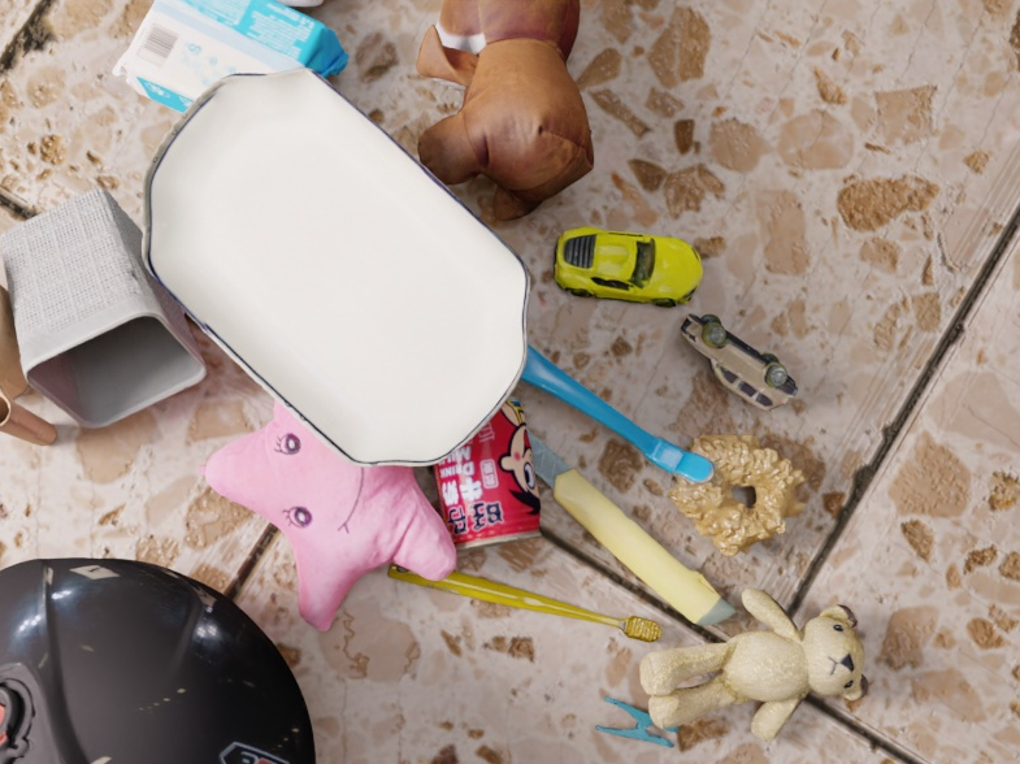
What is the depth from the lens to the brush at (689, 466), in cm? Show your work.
Edge pixels: (530, 347), (755, 543)
True span across the view ≈ 20.1 cm
Span in the image = √((755 − 530)² + (543 − 347)²) = 298 px
Focal length ≈ 1190 px
Depth = focal length × true span ÷ span in the image = 1190 × 20.1 ÷ 298 = 80.3 cm
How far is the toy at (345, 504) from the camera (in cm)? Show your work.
Edge pixels: (204, 467), (454, 569)
True span across the view ≈ 17.6 cm
Span in the image = √((454 − 204)² + (569 − 467)²) = 270 px
Depth = focal length × true span ÷ span in the image = 1190 × 17.6 ÷ 270 = 77.6 cm
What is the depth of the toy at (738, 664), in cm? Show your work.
Edge pixels: (650, 715), (856, 618)
True span across the view ≈ 15.0 cm
Span in the image = √((856 − 650)² + (715 − 618)²) = 228 px
Depth = focal length × true span ÷ span in the image = 1190 × 15.0 ÷ 228 = 78.3 cm
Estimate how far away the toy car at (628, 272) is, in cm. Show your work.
Edge pixels: (554, 257), (703, 274)
True span across the view ≈ 10.4 cm
Span in the image = √((703 − 554)² + (274 − 257)²) = 150 px
Depth = focal length × true span ÷ span in the image = 1190 × 10.4 ÷ 150 = 82.5 cm
